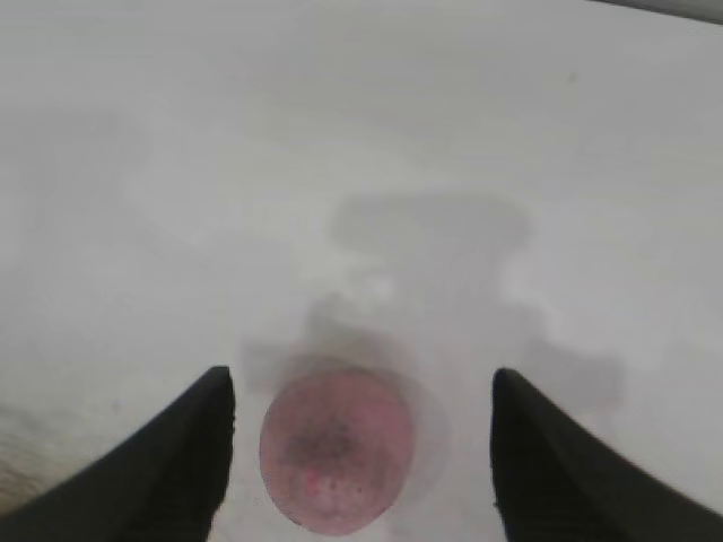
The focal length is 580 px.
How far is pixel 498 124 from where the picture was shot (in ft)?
0.84

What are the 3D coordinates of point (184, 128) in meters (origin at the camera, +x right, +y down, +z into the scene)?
(-0.085, -0.061, 0.273)

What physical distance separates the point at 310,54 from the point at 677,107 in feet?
0.53

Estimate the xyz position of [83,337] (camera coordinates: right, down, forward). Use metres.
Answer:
(-0.131, 0.037, 0.272)

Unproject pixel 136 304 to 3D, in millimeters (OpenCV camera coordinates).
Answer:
(-106, 21, 270)

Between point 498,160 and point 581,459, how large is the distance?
18.4 cm

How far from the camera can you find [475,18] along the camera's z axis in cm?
26.1

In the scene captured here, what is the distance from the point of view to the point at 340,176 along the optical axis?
0.26 m

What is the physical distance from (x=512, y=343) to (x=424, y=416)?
1.92 inches

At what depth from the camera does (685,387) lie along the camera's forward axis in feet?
0.78

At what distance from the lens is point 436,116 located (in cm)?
25.9

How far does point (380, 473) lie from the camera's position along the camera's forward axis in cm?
21.3

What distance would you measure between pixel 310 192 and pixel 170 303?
0.270 ft

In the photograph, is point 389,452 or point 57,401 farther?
point 57,401

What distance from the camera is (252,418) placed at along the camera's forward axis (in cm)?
25.9

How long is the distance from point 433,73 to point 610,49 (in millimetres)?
76

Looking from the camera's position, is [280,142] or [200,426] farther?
[280,142]

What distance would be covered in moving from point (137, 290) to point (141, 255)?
16mm

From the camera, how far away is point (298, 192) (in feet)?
0.87

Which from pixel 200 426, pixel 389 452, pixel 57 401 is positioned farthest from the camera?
pixel 57 401

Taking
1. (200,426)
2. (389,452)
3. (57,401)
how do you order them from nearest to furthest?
(200,426)
(389,452)
(57,401)

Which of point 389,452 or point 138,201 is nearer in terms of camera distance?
point 389,452

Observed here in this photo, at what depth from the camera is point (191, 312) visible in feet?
0.87
